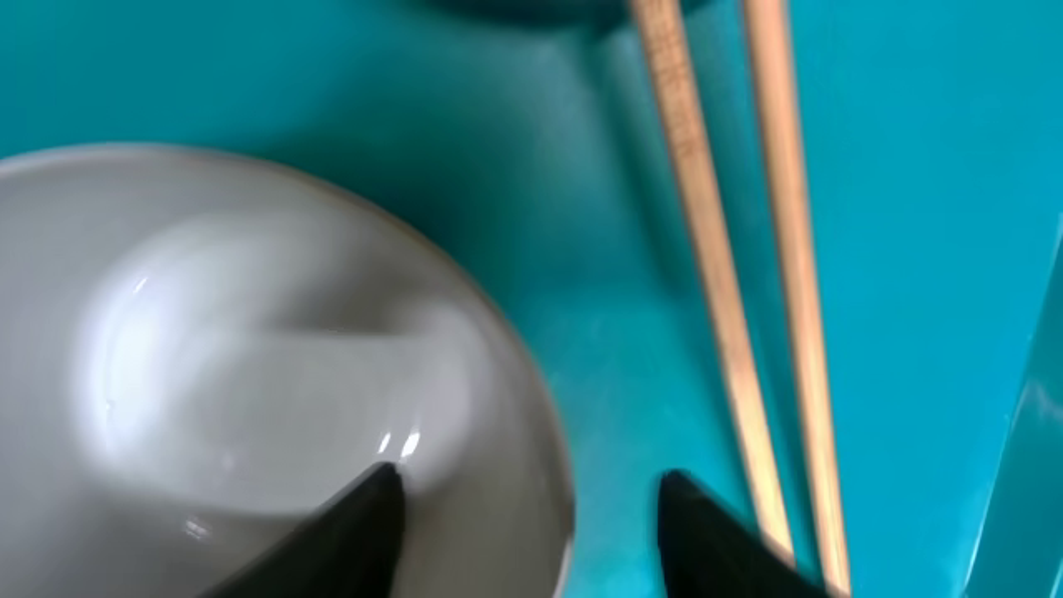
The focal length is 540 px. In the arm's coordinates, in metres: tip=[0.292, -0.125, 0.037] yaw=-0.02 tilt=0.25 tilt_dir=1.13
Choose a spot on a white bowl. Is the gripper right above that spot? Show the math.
White bowl: at (253, 346)
Going straight down, the gripper lands at: (513, 405)
Error right in the picture ≈ -0.061 m
Error up in the picture ≈ 0.015 m
Picture right, in the arm's axes = (cos(yaw), sin(yaw)) = (cos(-0.02), sin(-0.02)) = (1.000, -0.020)
Picture up, in the arm's axes = (-sin(yaw), cos(yaw)) = (0.020, 1.000)
Move = error right · picture right + error up · picture up = -0.061 · (1.000, -0.020) + 0.015 · (0.020, 1.000) = (-0.061, 0.016) m
Goal = tip + move = (0.292, -0.125) + (-0.061, 0.016) = (0.231, -0.109) m
Length of the move = √((-0.061)² + 0.016²) = 0.063 m
Lined up (within 0.02 m)? 0.063 ≥ 0.02, so no
